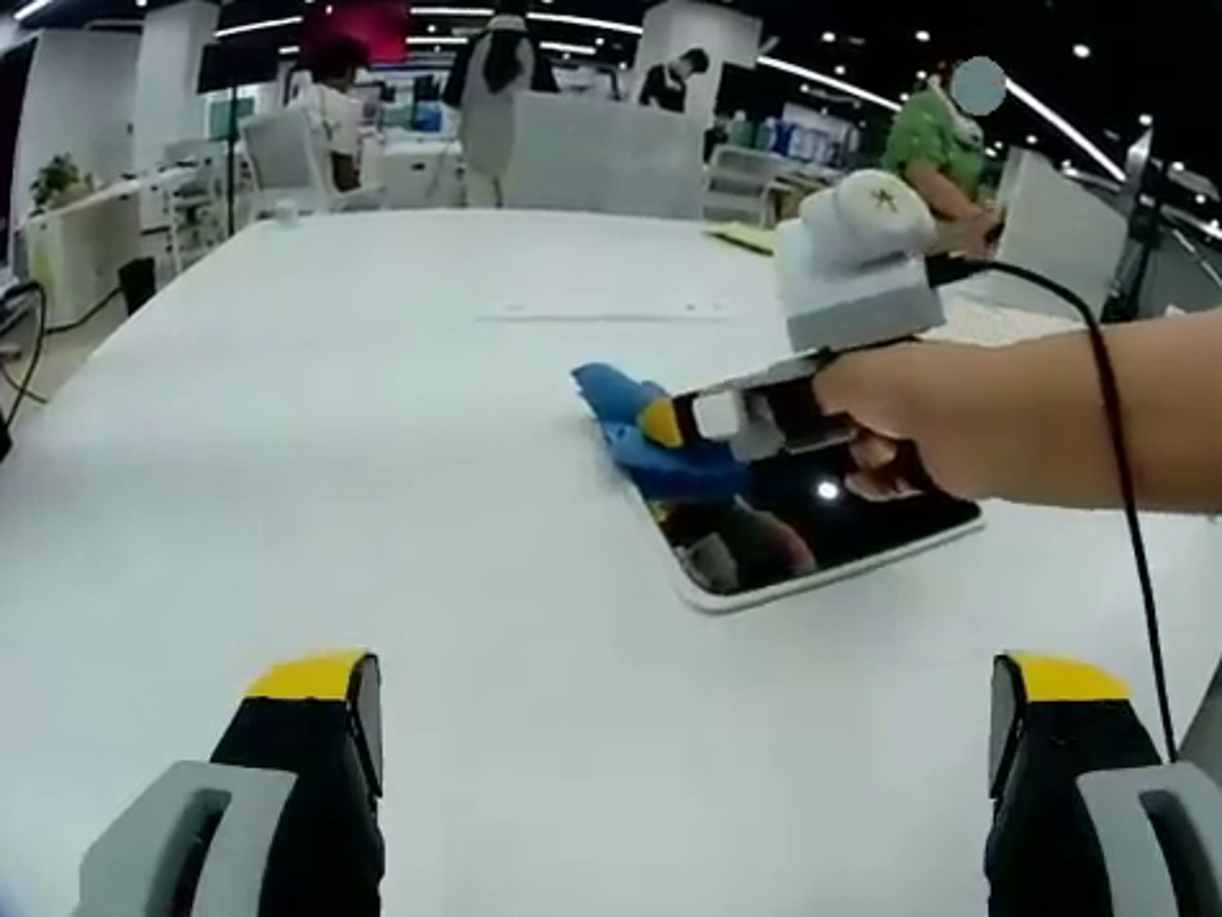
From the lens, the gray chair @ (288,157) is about 1325mm away.
